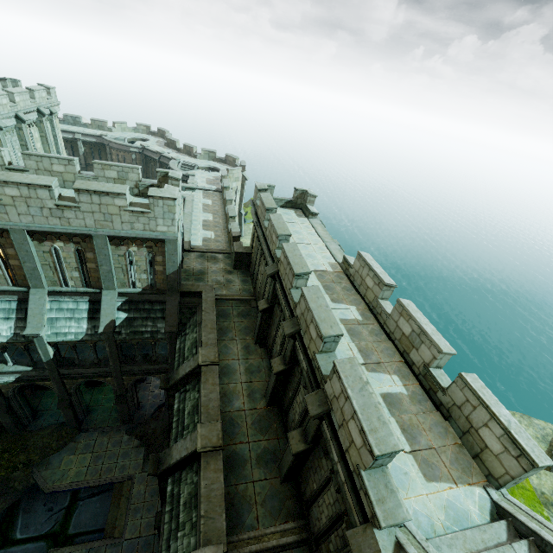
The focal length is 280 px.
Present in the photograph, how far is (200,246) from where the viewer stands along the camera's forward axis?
22.0 m

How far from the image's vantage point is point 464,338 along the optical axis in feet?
176

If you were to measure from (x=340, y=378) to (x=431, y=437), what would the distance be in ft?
10.2

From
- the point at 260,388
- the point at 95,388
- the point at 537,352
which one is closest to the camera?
the point at 260,388

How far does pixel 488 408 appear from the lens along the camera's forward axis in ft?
21.9

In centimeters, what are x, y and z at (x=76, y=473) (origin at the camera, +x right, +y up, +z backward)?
(-1235, -1214, -1708)

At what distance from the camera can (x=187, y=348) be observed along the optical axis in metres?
14.8

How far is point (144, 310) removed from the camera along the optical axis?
1582 cm

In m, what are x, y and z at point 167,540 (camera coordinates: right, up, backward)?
(-3.62, -8.73, -9.15)

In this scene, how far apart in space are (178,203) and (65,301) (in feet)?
26.6

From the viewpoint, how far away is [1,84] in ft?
84.0

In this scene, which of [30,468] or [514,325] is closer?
[30,468]

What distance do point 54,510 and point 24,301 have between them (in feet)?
40.1

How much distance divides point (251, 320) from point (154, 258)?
6307 millimetres

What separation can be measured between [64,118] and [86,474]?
159 feet

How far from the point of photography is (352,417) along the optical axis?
244 inches

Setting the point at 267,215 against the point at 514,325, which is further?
the point at 514,325

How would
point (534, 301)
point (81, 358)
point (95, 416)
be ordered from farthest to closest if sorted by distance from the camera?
1. point (534, 301)
2. point (95, 416)
3. point (81, 358)

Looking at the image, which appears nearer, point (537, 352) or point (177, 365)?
point (177, 365)

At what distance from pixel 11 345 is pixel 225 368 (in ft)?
48.3

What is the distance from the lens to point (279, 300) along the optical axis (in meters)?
11.8

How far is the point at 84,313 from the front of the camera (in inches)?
590

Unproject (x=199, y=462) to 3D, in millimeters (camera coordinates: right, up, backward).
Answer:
(-2814, -6776, -10062)
